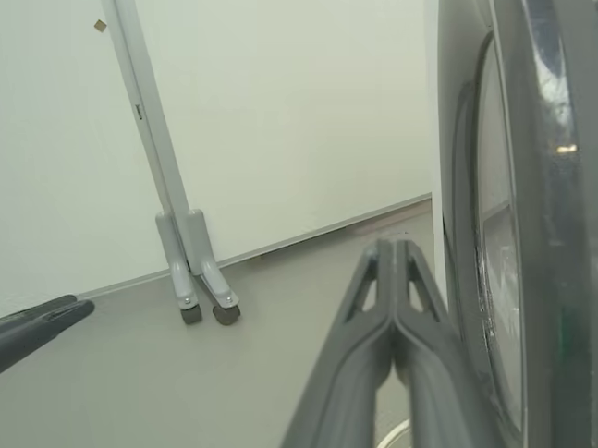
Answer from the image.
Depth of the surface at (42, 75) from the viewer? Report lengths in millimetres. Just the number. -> 921
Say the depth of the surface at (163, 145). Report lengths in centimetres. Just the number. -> 99.8
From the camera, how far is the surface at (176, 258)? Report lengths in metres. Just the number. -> 1.078
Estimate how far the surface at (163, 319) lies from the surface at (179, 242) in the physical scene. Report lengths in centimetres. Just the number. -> 16.9
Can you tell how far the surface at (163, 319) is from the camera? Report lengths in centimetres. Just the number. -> 104.7
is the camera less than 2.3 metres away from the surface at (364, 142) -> yes
